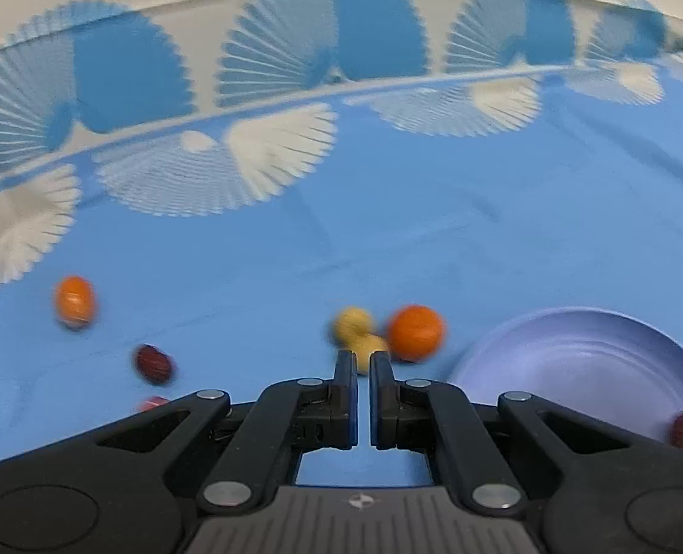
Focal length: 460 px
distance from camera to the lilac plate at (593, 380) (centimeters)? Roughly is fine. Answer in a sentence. In camera coordinates, the lilac plate at (593, 380) has a depth of 27cm.
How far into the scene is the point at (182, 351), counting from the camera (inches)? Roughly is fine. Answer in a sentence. Measured from the camera, the point at (182, 351) is 12in away.
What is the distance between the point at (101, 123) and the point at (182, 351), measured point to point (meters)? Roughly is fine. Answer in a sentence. The distance from the point at (101, 123) to the point at (182, 351) is 0.29m.
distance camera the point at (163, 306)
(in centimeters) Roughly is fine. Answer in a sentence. The camera sees the point at (163, 306) at a depth of 35cm.
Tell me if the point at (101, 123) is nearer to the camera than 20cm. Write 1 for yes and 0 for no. 0
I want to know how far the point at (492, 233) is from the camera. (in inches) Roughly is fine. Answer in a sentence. The estimated depth of the point at (492, 233) from the camera is 15in.
